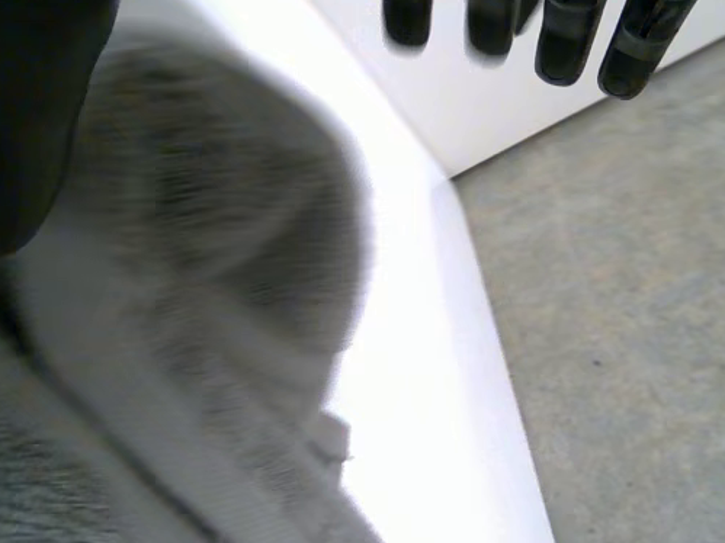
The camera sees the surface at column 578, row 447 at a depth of 60 cm.
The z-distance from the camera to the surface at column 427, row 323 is 50 cm.
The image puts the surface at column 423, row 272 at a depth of 54 cm.
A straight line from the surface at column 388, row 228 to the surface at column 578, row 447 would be 32 cm long.
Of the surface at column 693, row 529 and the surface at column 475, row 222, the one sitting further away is the surface at column 475, row 222.
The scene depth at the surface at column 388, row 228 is 51 cm.
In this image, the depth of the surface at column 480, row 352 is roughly 61 cm.
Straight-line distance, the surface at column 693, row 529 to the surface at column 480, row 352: 25 cm.
